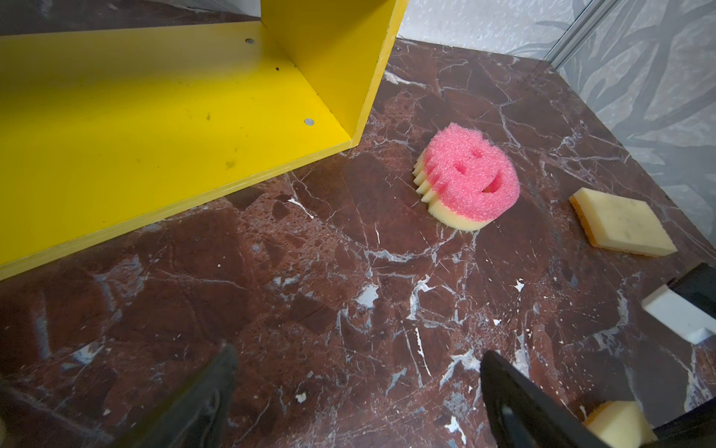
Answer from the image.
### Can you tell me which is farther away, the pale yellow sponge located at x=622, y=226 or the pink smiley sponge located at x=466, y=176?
The pale yellow sponge

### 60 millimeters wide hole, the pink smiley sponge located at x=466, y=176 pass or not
Nope

